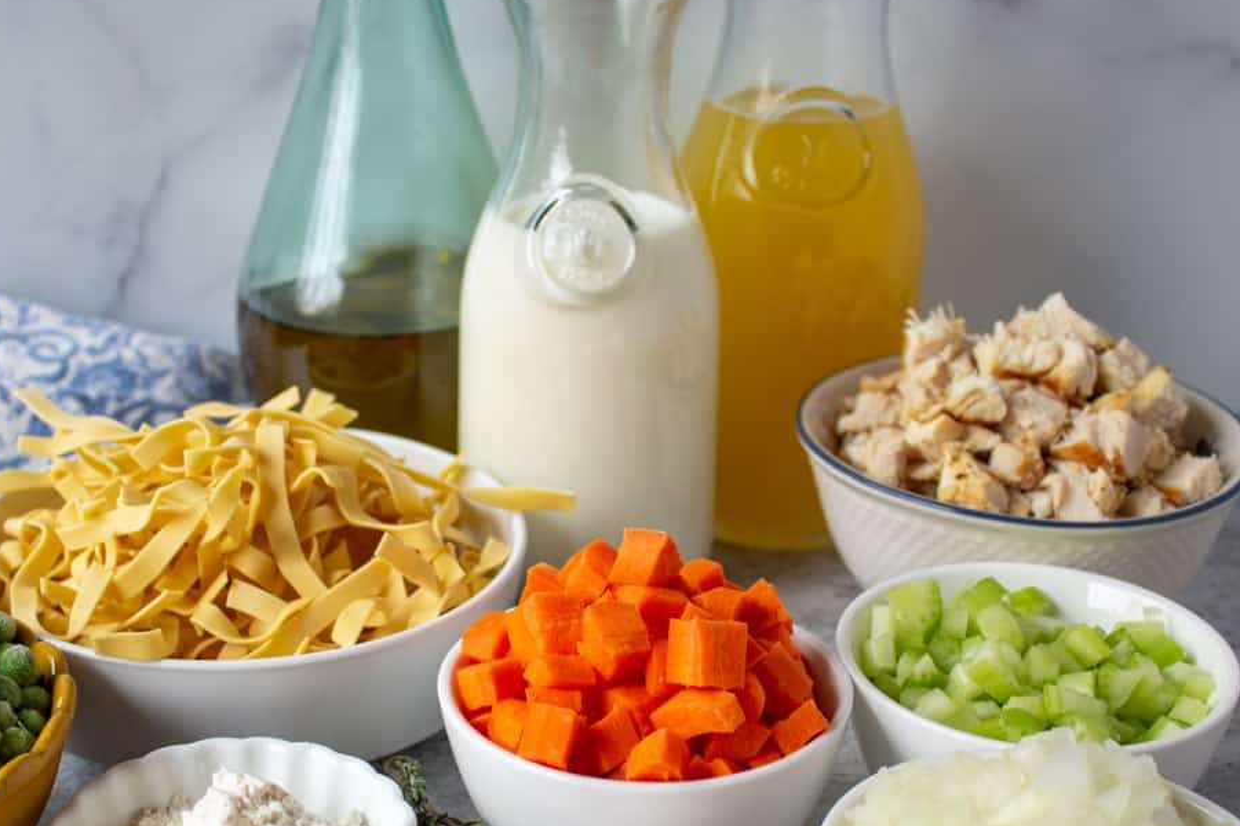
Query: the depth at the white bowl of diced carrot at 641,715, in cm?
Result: About 66.1 cm from the camera.
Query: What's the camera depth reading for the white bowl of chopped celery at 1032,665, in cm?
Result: I'd say 69.0 cm.
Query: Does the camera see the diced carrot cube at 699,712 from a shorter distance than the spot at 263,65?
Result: Yes
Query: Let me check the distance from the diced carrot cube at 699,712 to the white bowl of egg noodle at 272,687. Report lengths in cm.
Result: It's about 12.8 cm.
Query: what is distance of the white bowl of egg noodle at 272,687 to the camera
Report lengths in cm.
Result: The depth is 70.8 cm.
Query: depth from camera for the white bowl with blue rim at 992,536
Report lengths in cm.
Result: About 76.1 cm.
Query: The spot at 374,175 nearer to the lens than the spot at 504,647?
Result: No
